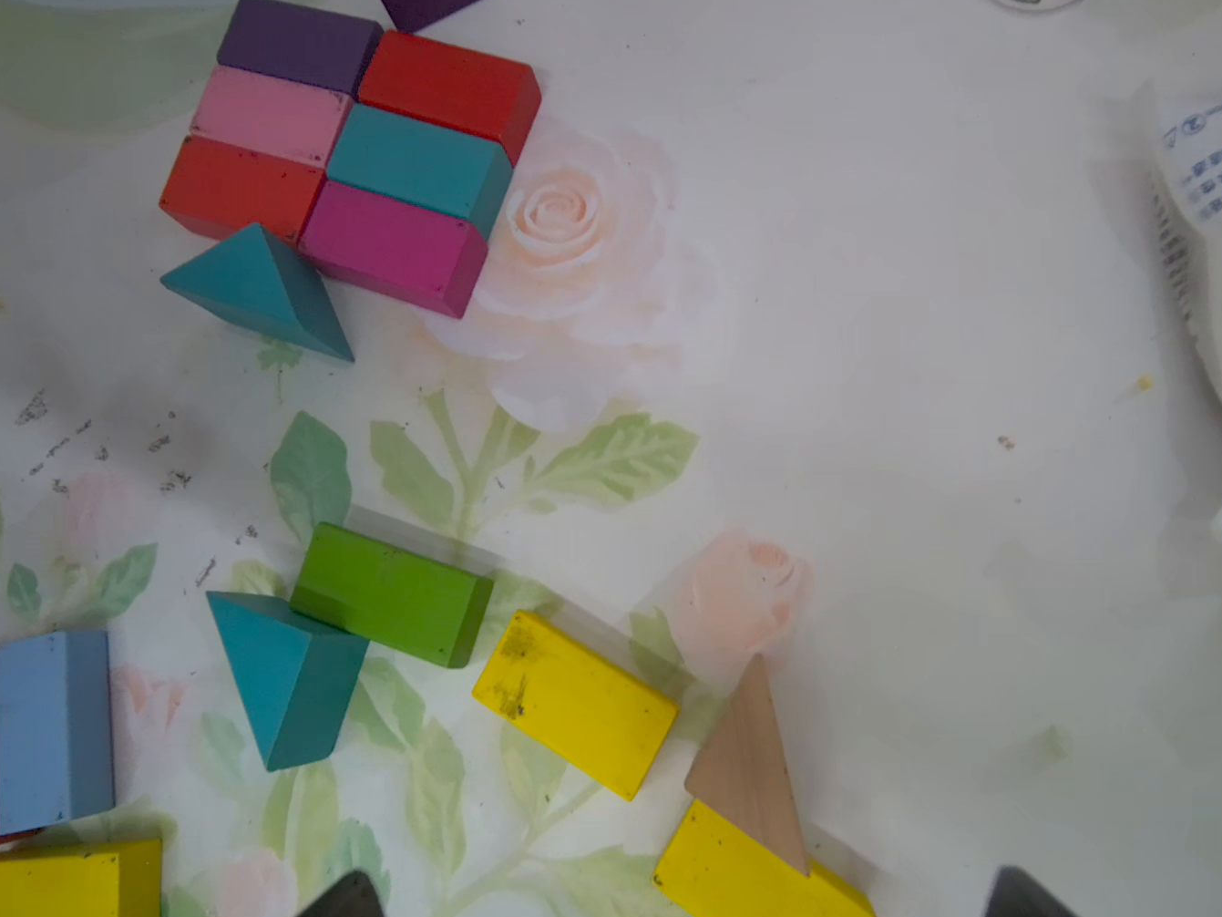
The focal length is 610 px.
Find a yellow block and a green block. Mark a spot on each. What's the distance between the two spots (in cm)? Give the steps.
Yellow block: pixel (590, 710), depth ≈ 19.2 cm
Green block: pixel (371, 588), depth ≈ 20.4 cm
Offset in the image plane ≈ 8.2 cm
Depth offset = 20.4 - 19.2 = 1.2 cm
Straight-line distance = √(offset in the image plane² + depth offset²) = √(8.2² + 1.2²) = 8.3 cm
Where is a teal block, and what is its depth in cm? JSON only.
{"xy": [292, 656], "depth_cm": 18.8}
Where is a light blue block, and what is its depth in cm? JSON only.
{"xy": [49, 672], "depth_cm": 21.2}
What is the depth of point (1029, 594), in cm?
19.7
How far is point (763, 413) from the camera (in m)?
0.21
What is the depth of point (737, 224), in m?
0.22
